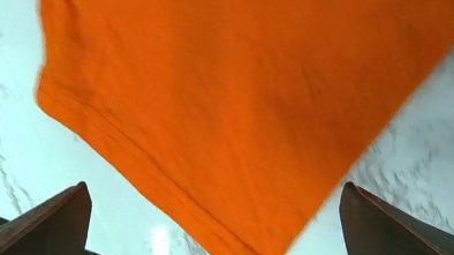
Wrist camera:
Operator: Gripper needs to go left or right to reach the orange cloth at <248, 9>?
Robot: right
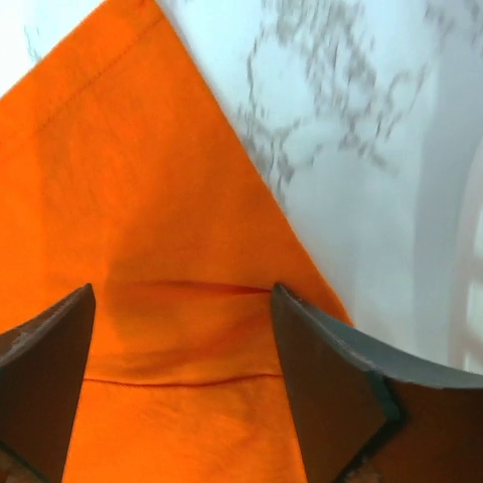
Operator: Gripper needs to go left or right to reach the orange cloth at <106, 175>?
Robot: left
